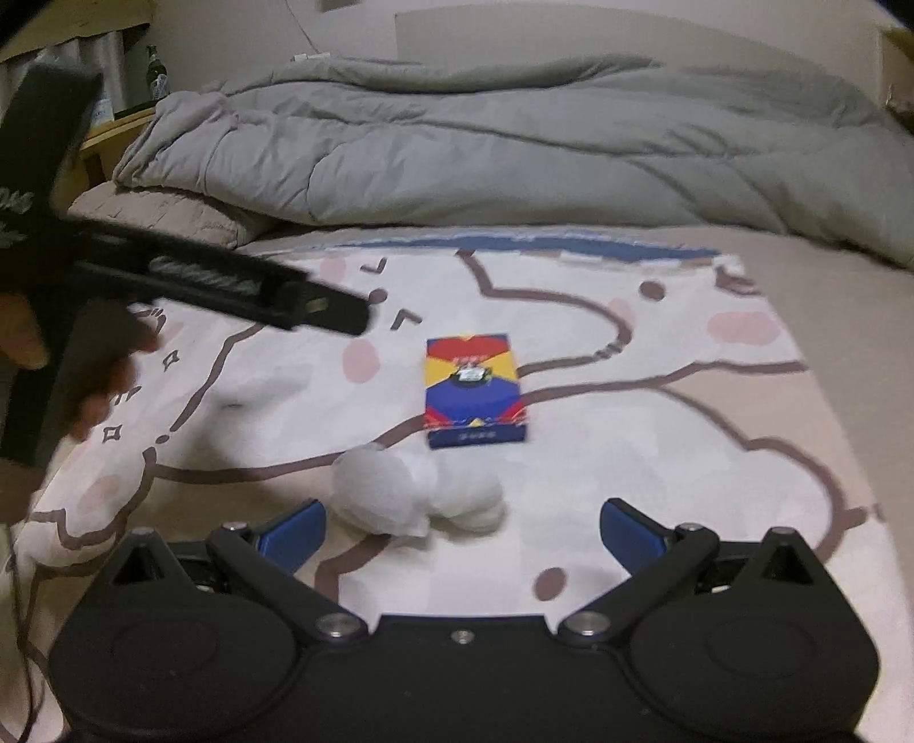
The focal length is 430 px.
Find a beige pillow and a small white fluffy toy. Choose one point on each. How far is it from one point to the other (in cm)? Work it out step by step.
Beige pillow: pixel (176, 212), depth: about 53.0 cm
Small white fluffy toy: pixel (385, 491), depth: about 18.6 cm
Gap across the image: about 55.8 cm
Depth gap = 53.0 - 18.6 = 34.4 cm
Total distance = sqrt(gap across the image^2 + depth gap^2) = sqrt(55.8^2 + 34.4^2) = 65.6 cm
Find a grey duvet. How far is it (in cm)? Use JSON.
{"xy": [607, 140], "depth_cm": 48.2}
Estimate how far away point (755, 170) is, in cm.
44.1
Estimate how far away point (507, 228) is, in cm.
51.6
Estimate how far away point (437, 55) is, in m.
0.797
